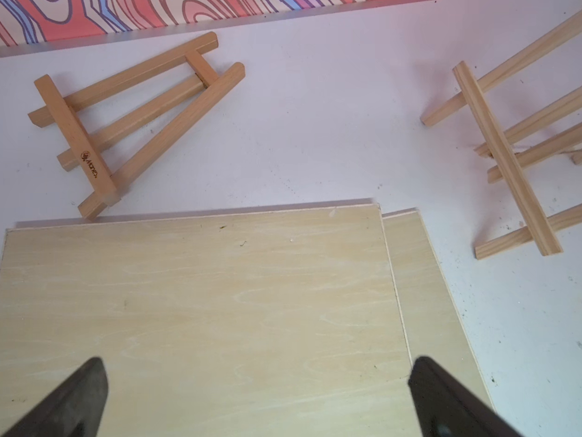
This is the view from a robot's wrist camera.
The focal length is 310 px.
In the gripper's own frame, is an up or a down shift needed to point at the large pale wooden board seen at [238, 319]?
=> Down.
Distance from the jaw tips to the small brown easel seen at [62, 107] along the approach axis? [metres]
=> ~0.332 m.
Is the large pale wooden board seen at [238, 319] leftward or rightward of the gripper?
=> Left.
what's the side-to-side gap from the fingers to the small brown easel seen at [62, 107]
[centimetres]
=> Left: 24.2 cm.
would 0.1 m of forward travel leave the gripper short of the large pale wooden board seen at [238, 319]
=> Yes.
